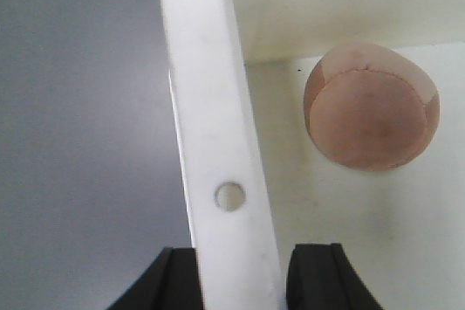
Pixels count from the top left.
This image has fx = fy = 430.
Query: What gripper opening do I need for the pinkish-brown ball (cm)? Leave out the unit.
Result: 9.5
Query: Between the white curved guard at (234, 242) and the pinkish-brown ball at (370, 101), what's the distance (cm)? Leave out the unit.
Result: 22.6
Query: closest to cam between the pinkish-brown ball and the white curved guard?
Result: white curved guard
